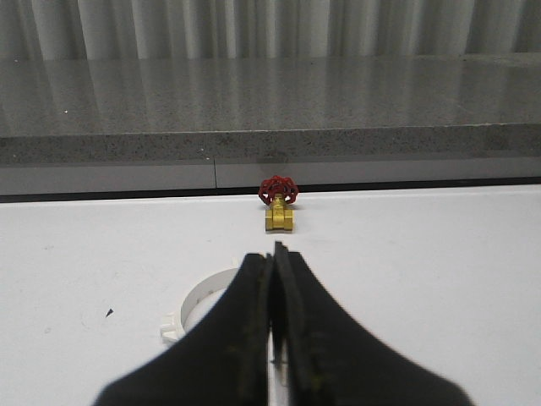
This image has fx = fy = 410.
**Give me the direct distance from the surface at (232, 52) to the surface at (379, 32).**
Around 0.364m, point to point.

**Give me the direct distance from the surface at (95, 173) to the surface at (76, 191).**
Around 0.043m, point to point.

**Give me the direct distance from the surface at (166, 219) to the surface at (204, 35).**
Around 0.587m, point to point.

**closer one? the surface at (95, 173) / the surface at (17, 45)**
The surface at (95, 173) is closer to the camera.

**What distance is the surface at (76, 191) from the camera at?**
Roughly 0.582m.

